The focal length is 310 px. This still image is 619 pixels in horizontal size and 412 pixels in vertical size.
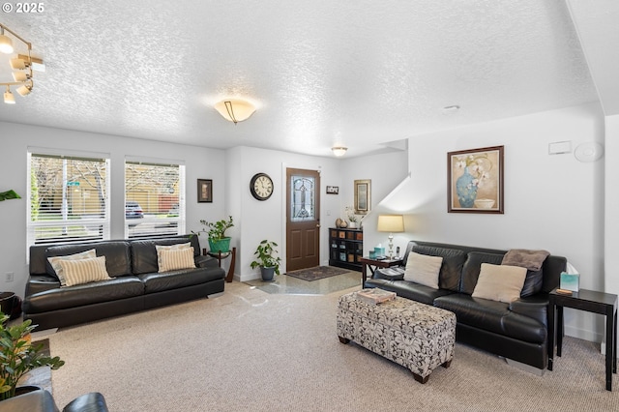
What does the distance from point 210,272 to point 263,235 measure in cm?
155

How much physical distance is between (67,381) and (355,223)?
17.8ft

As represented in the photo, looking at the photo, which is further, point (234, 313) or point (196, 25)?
point (234, 313)

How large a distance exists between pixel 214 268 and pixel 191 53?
10.8ft

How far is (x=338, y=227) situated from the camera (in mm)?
6969

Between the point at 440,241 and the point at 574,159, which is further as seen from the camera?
the point at 440,241

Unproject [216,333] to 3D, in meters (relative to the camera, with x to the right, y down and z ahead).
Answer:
(-1.02, 1.39, 3.37)

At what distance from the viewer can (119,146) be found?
4809mm

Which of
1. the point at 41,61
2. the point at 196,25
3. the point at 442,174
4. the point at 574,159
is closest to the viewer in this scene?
the point at 196,25

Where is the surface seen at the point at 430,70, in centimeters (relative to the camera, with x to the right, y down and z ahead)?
(96, -107, 243)

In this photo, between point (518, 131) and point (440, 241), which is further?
point (440, 241)

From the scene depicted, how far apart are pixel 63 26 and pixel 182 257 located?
333 centimetres

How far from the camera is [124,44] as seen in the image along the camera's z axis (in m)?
2.05

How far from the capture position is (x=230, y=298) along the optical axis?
182 inches

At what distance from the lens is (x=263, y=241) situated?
589 centimetres

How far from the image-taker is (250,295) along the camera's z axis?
4766 mm

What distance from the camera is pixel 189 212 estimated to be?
18.2ft

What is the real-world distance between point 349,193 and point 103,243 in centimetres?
483

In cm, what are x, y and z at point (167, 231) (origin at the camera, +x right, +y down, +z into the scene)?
(-247, 45, 536)

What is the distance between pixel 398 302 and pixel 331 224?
4.22 meters

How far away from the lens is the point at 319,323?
364 cm

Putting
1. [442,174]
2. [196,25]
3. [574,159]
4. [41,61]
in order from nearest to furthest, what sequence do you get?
1. [196,25]
2. [41,61]
3. [574,159]
4. [442,174]

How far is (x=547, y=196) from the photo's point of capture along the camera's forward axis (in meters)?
3.48
